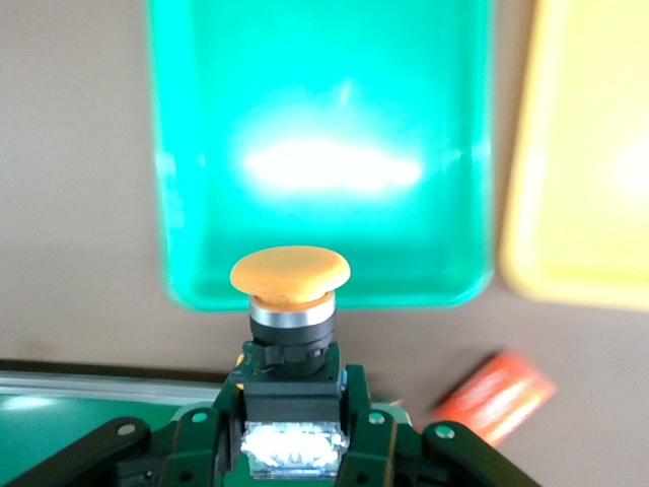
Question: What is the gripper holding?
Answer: A yellow-orange push button with a dark body

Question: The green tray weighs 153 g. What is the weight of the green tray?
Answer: The green tray weighs 153 g.

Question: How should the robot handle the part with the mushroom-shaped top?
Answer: Grip it firmly by its body and avoid pressing down on the top, since it looks like a push button.

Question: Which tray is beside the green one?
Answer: The yellow tray is to the right of the green tray.

Question: Is the yellow-capped button located at <289, 276> nearer to the point the photo was taken from than the spot at <608, 291>? Answer yes or no.
Answer: yes

